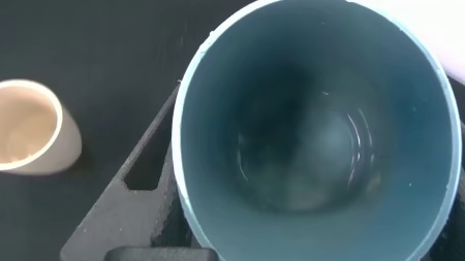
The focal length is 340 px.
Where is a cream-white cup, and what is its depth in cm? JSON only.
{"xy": [18, 136], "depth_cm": 35.0}
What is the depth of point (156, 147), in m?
0.10
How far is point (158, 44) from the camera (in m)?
0.44
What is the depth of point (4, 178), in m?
0.36
